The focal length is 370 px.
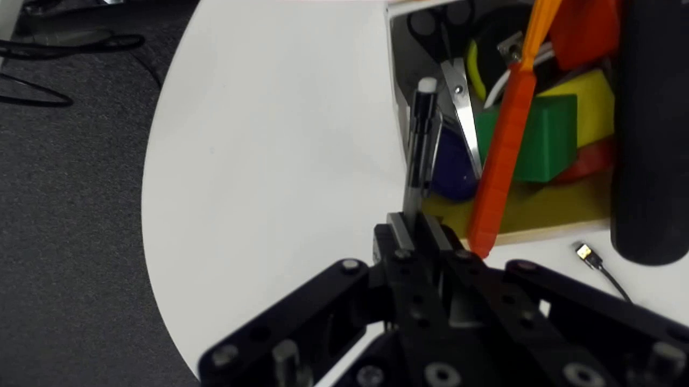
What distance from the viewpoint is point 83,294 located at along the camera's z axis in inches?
64.39

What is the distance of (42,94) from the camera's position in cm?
115.7

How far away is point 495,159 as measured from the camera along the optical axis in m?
0.24

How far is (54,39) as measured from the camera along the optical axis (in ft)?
1.28

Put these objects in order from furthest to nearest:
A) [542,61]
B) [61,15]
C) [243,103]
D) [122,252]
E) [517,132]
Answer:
[122,252] > [61,15] > [243,103] > [542,61] > [517,132]

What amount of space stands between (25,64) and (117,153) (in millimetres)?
347

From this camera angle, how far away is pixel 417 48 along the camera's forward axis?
11.91 inches

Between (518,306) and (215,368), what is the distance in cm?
7.4

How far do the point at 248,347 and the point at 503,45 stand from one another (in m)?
0.27

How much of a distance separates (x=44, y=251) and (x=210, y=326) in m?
1.44

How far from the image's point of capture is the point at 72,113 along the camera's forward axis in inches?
46.39

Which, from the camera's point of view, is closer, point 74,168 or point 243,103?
point 243,103

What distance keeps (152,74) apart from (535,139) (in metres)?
1.14

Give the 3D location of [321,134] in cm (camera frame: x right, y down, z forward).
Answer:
(-1.7, -5.7, 35.8)

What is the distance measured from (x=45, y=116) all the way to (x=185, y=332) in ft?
3.55

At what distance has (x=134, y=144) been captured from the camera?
47.99 inches

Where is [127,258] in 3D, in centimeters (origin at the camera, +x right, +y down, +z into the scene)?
(-86.1, 26.8, 149.9)

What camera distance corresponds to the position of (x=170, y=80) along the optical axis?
34.3cm

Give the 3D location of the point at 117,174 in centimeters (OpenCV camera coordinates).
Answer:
(-77.6, -6.5, 128.9)

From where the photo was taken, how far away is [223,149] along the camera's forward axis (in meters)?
0.37

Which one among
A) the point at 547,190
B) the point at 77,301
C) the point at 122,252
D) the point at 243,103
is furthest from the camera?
the point at 77,301

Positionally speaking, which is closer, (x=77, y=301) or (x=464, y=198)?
(x=464, y=198)

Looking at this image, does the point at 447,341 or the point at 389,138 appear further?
the point at 389,138
